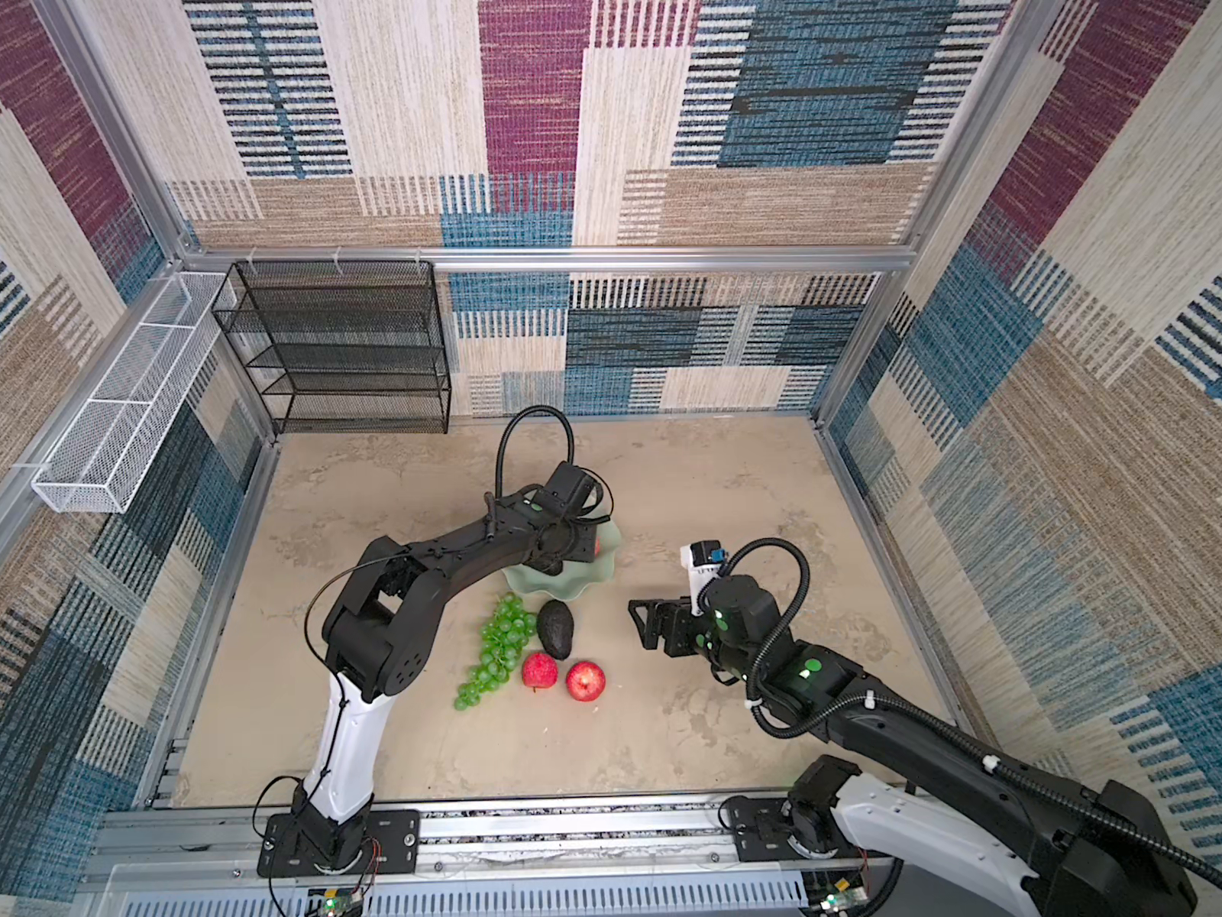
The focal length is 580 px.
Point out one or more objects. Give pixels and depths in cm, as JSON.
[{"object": "black wire shelf rack", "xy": [331, 347], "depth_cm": 113.0}]
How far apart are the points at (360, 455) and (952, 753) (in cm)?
102.7
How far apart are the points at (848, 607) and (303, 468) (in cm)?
102.3
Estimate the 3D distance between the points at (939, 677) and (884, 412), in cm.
46.3
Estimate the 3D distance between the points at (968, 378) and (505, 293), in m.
0.744
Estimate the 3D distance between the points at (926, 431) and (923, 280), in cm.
25.0
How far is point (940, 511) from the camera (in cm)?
93.7
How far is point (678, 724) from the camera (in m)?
0.843
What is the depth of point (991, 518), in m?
0.830
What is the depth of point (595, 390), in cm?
122.7
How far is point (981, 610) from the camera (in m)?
0.852
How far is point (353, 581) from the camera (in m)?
0.562
